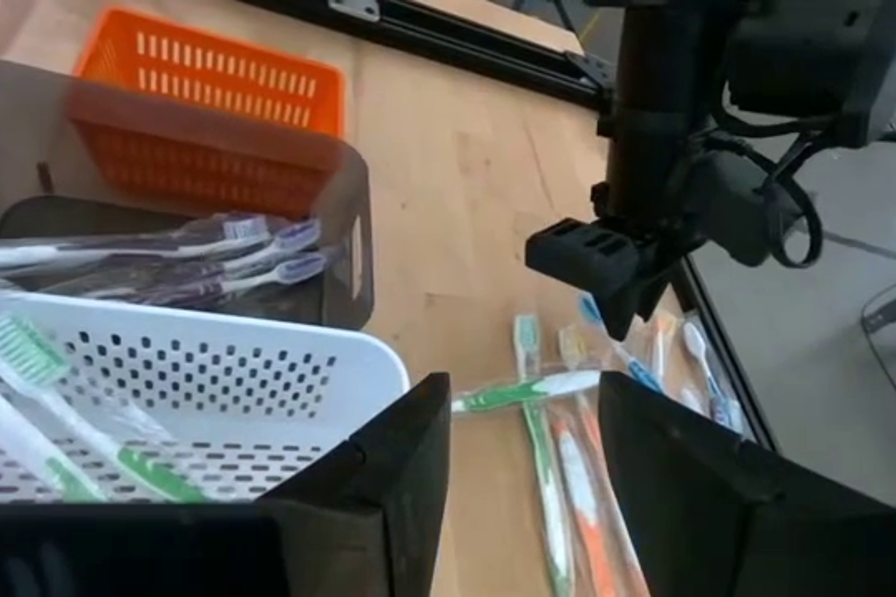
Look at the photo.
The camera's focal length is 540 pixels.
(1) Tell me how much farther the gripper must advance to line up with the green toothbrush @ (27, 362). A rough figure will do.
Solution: 8 centimetres from the fingertips.
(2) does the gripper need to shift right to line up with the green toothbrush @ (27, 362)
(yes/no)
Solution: No
